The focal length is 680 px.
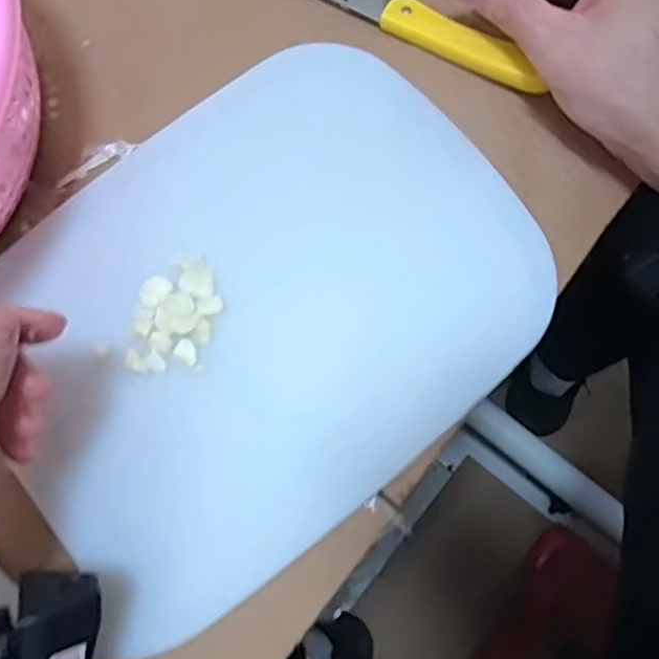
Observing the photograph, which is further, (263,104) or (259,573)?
(263,104)

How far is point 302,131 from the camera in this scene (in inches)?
14.18

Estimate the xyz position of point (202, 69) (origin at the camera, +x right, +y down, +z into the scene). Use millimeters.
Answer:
(-71, -147, 387)

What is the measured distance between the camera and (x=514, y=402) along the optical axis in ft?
3.46

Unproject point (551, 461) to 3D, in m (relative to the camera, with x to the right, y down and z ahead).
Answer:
(0.325, 0.193, 0.970)

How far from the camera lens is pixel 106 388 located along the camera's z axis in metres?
0.34

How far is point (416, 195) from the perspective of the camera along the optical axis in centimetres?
35.5

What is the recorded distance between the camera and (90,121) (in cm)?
38.1

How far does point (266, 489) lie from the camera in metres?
0.32

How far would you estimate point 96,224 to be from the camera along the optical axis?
356mm

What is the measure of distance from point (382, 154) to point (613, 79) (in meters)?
0.12

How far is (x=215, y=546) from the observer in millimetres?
319

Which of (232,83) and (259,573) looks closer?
(259,573)

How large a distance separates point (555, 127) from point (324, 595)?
0.27 meters

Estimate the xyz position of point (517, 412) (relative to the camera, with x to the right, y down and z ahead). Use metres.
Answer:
(0.300, 0.132, 1.063)

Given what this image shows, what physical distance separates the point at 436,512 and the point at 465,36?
85.0cm

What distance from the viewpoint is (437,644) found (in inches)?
39.36

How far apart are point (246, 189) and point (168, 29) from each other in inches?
4.67

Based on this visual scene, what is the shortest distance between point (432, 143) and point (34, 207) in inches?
8.33
